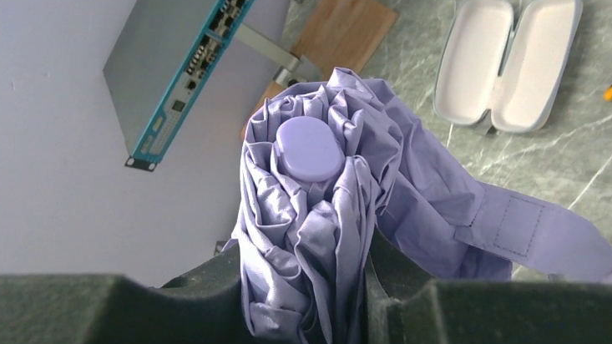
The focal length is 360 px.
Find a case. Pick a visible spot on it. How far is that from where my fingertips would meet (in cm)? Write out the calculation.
Where the fingertips would meet: at (321, 212), depth ≈ 14.9 cm
Case: at (502, 66), depth ≈ 49.2 cm
Forward = object depth - fingertip depth = 49.2 - 14.9 = 34.3 cm
Right of the fingertips ≈ 23.3 cm
Down from the fingertips ≈ -15.6 cm
Total distance = √(forward² + right² + down²) = √(34.3² + 23.3² + (-15.6)²) = 44.3 cm
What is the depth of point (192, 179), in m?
0.853
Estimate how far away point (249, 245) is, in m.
0.092
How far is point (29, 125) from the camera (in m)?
0.634
